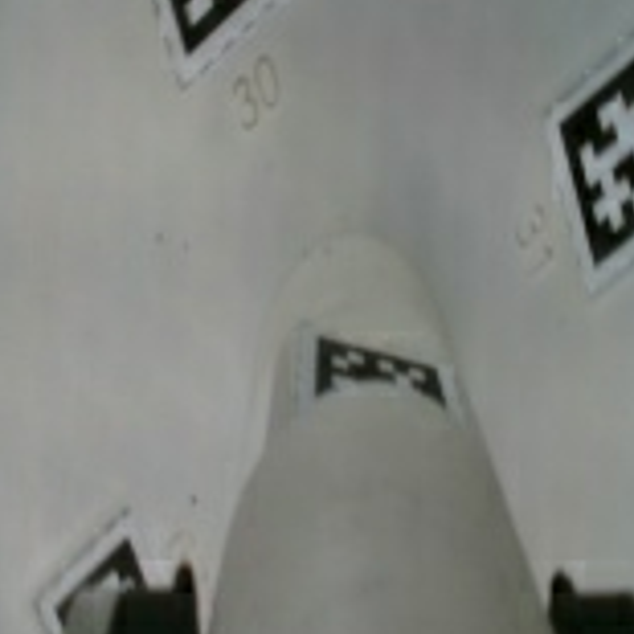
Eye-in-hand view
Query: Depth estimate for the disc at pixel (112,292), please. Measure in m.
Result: 0.142
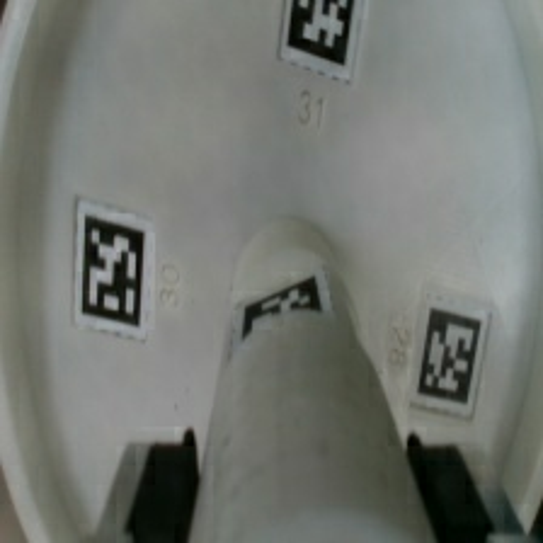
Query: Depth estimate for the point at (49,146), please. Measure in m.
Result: 0.131
